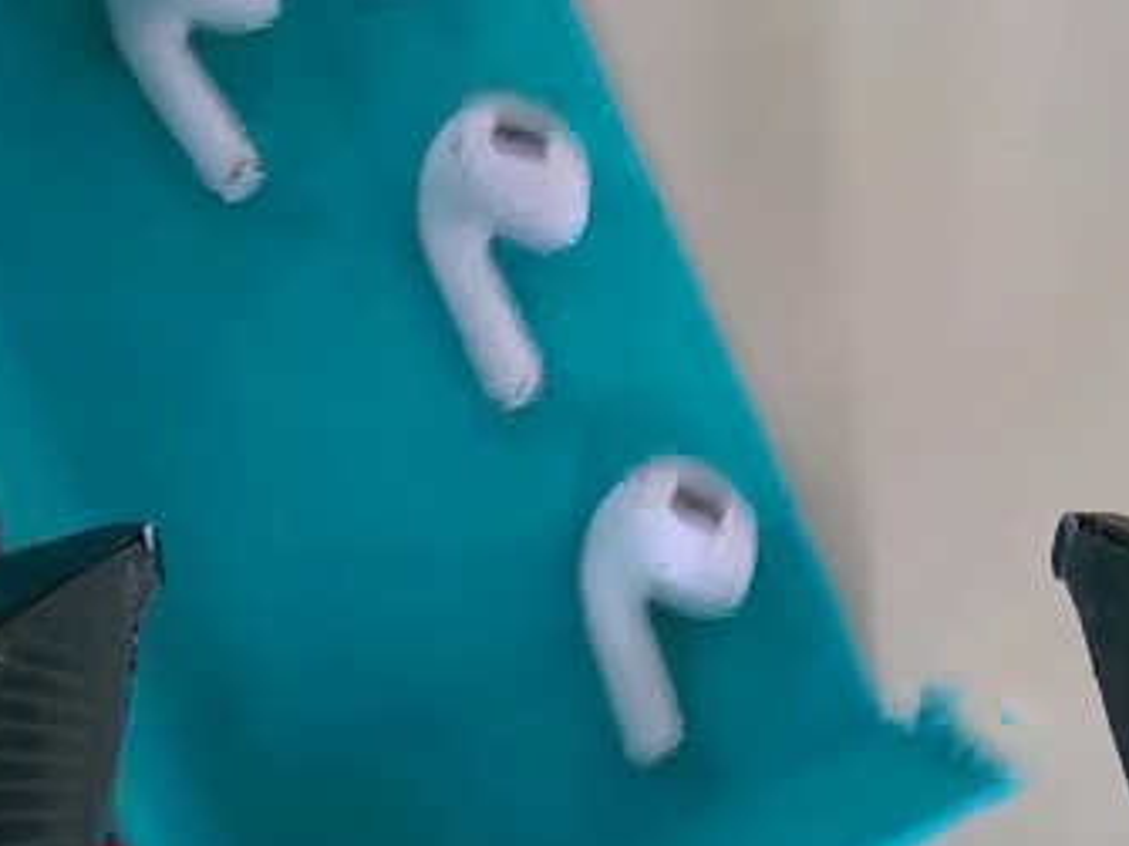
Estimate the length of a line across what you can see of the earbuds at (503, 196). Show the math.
Real span ≈ 3.3 cm
Edge pixels: (462, 340), (530, 104)
Span in the image = √((530 − 462)² + (340 − 104)²) = 246 px
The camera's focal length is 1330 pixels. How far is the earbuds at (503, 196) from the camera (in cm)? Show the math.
Distance = focal length × real span / span in the image = 1330 × 3.3 / 246 = 17.8 cm
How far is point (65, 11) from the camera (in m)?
0.185
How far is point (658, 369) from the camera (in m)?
0.191
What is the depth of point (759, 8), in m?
0.206
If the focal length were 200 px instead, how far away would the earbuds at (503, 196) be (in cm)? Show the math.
Distance = focal length × real span / span in the image = 200 × 3.3 / 246 = 2.7 cm
